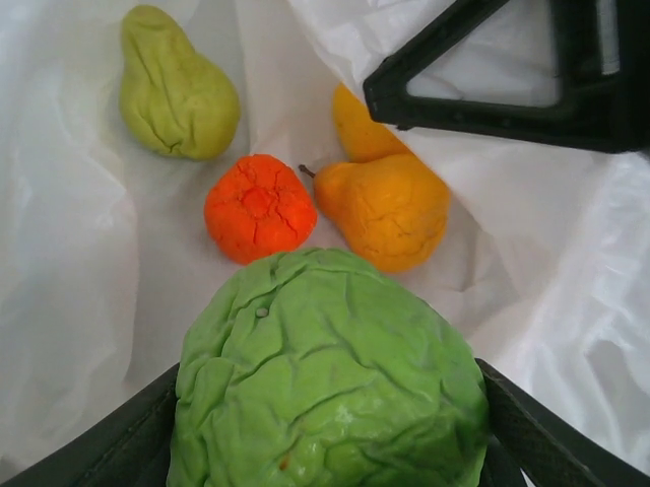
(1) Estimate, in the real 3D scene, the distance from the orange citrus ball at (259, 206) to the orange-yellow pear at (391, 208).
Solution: About 70 millimeters
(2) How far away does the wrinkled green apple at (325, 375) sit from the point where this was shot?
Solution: About 64 millimeters
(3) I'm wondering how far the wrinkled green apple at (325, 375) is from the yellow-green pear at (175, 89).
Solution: About 202 millimeters
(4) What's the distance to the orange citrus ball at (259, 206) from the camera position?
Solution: About 210 millimeters
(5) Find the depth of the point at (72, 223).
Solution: About 225 millimeters
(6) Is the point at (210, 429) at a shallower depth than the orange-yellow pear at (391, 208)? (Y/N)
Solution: Y
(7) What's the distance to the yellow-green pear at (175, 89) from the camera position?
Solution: About 216 millimeters
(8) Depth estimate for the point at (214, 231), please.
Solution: About 213 millimeters
